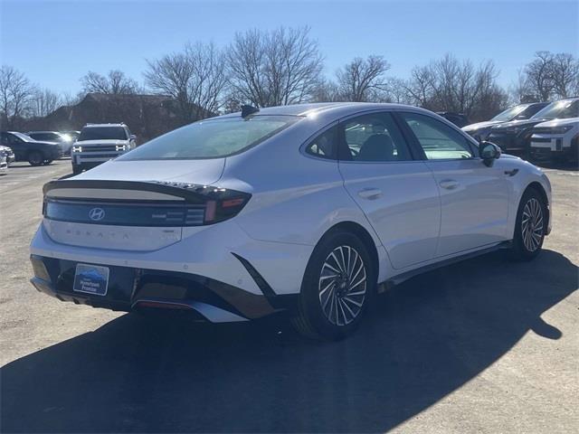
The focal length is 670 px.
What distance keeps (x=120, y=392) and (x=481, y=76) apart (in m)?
50.0

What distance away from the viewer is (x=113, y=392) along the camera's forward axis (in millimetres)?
3801

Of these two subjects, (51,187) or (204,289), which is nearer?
(204,289)

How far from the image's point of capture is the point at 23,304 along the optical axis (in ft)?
18.4

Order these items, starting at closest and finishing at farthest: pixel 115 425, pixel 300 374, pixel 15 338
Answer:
pixel 115 425, pixel 300 374, pixel 15 338

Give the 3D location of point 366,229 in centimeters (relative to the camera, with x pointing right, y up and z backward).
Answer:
(54, -9, -468)

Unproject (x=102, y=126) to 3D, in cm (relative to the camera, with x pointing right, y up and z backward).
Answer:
(-606, 295, -2166)

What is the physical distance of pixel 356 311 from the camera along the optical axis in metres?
4.69

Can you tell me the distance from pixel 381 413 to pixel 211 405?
0.91m

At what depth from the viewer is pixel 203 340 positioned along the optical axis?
4.71m

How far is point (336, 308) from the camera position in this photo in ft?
14.9

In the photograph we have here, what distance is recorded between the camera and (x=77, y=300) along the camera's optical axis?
418 centimetres

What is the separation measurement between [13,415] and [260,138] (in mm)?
2243

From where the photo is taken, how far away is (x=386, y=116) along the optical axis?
5.38 m

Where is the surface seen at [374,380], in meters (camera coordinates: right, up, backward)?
(0.49, -0.95, -3.91)

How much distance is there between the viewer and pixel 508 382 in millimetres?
3828

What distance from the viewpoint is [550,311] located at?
16.9 feet

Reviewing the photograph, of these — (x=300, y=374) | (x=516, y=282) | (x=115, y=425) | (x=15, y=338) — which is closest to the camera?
(x=115, y=425)

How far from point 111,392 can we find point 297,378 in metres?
1.07

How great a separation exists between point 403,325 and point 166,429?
84.4 inches

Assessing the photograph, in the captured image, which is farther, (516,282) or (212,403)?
(516,282)

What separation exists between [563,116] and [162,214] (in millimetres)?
17143

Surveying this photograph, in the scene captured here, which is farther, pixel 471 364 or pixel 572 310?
pixel 572 310
